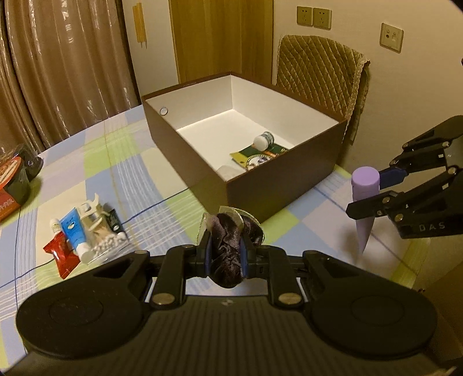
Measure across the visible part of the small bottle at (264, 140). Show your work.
Actual size: about 4.7 cm
Edges: (254, 148), (272, 135)
Size in pixels = sqrt((272 - 254)^2 + (148 - 135)^2) = 22 px
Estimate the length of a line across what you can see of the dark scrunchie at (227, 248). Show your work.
Actual size: about 5.4 cm
Edges: (233, 207), (238, 284)
Size in pixels = sqrt((238 - 233)^2 + (284 - 207)^2) = 77 px
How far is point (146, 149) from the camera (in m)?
0.477
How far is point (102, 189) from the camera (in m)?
0.389
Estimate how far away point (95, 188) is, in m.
0.392
